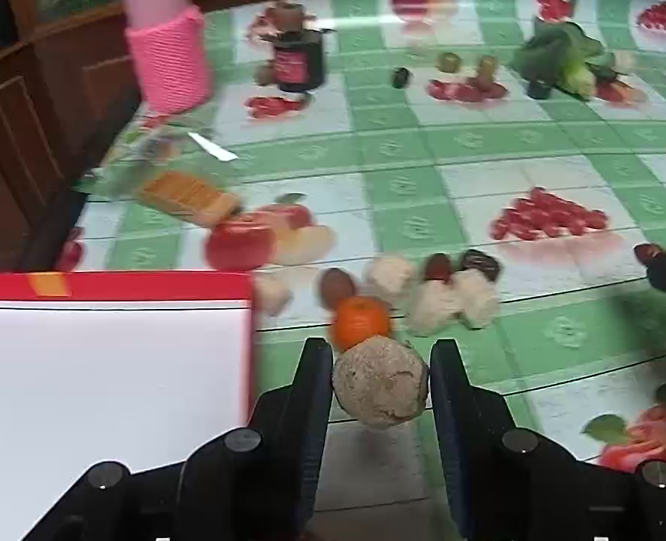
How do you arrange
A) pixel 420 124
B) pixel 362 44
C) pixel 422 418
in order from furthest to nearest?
pixel 362 44 → pixel 420 124 → pixel 422 418

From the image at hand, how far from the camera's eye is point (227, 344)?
25.0 cm

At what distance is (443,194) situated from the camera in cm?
32.9

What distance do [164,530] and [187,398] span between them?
0.535 feet

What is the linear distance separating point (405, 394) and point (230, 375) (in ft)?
0.470

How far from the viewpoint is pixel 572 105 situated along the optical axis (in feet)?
1.371

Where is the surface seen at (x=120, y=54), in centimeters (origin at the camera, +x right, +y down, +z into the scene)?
(-62.1, -59.2, 112.5)

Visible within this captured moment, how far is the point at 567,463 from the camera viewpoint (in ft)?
0.223

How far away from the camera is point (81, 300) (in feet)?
0.859

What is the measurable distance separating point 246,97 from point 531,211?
1.052 ft

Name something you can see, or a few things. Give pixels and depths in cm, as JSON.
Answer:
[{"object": "worktop", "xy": [537, 174], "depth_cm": 33.6}, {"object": "red-rimmed white tray", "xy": [69, 401], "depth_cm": 22.1}, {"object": "rough tan round fruit", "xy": [380, 382], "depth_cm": 11.4}, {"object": "pink bottle", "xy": [163, 38], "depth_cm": 39.2}]

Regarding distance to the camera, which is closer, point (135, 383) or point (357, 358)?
point (357, 358)

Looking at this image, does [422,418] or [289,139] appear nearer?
[422,418]

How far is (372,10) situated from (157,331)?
491 mm

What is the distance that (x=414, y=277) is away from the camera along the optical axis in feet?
0.873

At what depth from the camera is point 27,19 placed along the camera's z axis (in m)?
0.990

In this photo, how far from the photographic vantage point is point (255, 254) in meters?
0.305

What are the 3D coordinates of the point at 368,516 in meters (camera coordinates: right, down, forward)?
(0.013, 0.108, 0.184)
